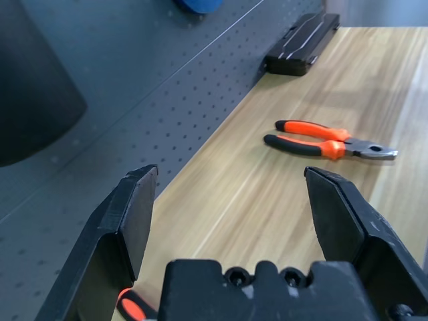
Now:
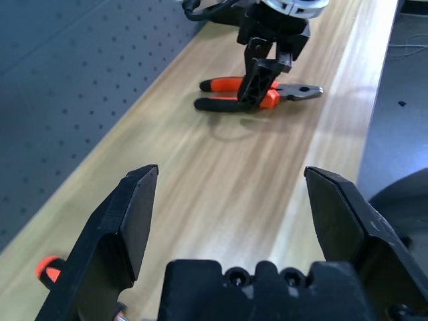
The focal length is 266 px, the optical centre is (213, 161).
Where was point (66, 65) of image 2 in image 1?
[146, 122]
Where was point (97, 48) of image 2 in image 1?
[170, 106]
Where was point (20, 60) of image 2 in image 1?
[113, 122]
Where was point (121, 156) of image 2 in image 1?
[185, 199]
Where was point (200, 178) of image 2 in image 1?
[259, 224]
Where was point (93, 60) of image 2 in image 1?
[166, 116]
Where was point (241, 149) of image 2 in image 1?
[299, 196]
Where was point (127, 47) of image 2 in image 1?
[194, 103]
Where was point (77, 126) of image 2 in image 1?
hidden
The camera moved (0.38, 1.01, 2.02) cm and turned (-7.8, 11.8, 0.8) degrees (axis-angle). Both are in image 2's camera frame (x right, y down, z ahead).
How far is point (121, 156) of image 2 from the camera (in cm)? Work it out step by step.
In image 1: (185, 199)
Lens distortion: small
Without the rotation = (185, 199) rotated by (7.8, -11.8, -0.8) degrees = (128, 164)
Disparity in y = 164 - 156 = 8 px, too small to triangulate
Estimated depth ≈ 31.2 cm
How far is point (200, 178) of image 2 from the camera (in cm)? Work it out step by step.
In image 1: (259, 224)
Lens distortion: small
Without the rotation = (259, 224) rotated by (7.8, -11.8, -0.8) degrees = (204, 186)
Disparity in y = 186 - 178 = 8 px, too small to triangulate
Estimated depth ≈ 28.2 cm
